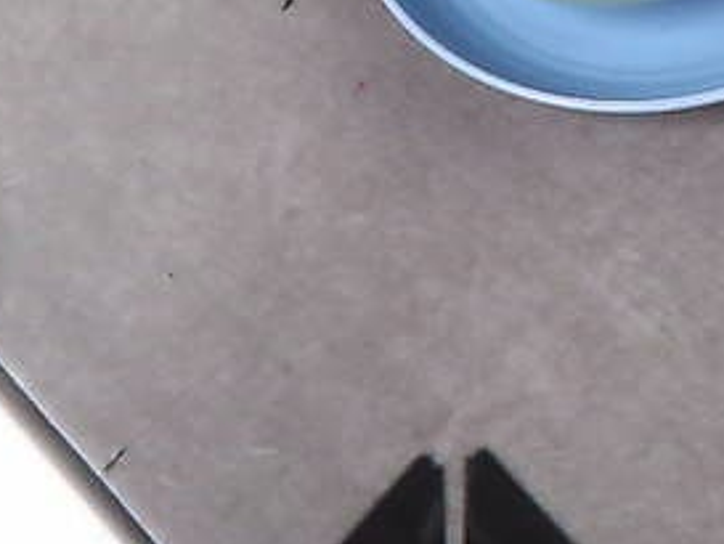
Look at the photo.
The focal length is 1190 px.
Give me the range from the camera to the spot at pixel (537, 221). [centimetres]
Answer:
I'd say 35.0 centimeters.
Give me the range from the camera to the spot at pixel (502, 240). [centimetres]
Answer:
I'd say 35.3 centimeters.
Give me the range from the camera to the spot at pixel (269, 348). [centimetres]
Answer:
I'd say 37.2 centimeters.
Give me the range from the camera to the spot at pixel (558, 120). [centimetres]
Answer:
I'd say 35.6 centimeters.
